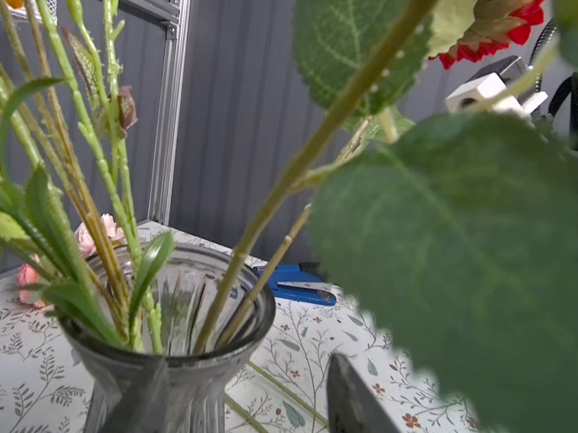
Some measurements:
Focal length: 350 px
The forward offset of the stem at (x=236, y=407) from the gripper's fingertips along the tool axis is 156 mm.
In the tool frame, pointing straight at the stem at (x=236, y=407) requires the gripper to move down.
